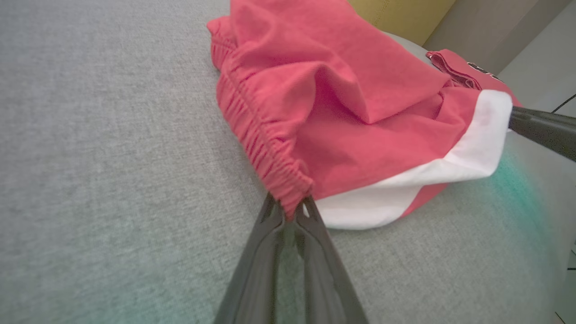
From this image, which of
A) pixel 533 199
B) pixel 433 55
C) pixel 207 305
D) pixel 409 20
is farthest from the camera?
pixel 409 20

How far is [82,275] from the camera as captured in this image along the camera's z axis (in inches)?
2.54

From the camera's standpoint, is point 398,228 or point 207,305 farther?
point 398,228

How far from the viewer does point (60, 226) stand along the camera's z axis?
0.226 feet

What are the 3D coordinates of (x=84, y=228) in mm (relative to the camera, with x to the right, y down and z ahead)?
(-68, 19, 71)

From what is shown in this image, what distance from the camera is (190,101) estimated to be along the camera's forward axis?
0.382ft

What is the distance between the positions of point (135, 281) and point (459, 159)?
0.188 m

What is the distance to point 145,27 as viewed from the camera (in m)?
0.145

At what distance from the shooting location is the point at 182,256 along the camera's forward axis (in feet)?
0.252

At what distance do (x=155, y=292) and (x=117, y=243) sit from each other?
0.021 metres

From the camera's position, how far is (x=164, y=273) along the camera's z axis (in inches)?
2.85

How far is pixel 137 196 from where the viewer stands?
0.082m

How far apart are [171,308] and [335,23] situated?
0.161 m

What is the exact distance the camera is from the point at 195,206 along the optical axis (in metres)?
0.087

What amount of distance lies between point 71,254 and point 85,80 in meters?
0.086

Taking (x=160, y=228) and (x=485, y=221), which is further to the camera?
(x=485, y=221)

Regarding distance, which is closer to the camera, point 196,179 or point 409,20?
point 196,179

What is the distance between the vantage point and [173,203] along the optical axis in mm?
85

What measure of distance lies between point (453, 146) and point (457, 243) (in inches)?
2.61

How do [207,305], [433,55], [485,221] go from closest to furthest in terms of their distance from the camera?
[207,305]
[485,221]
[433,55]

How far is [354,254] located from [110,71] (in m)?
0.153

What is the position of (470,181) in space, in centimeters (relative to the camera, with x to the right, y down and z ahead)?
(14.9, 0.8, 17.6)

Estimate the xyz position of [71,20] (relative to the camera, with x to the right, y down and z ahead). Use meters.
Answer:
(-0.135, -0.094, 0.128)
